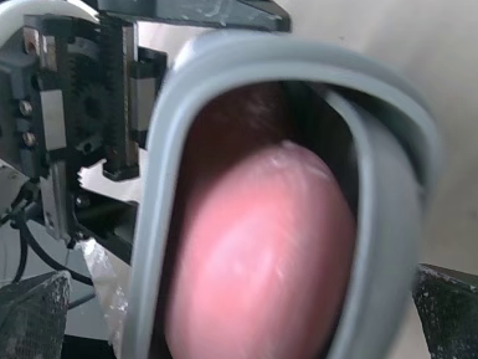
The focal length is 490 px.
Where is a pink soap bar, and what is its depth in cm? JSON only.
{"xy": [266, 235], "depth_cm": 6.3}
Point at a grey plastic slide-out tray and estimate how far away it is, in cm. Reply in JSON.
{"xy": [370, 322], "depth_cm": 7.2}
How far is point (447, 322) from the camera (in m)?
0.083
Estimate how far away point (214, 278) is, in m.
0.067
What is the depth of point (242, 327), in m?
0.064
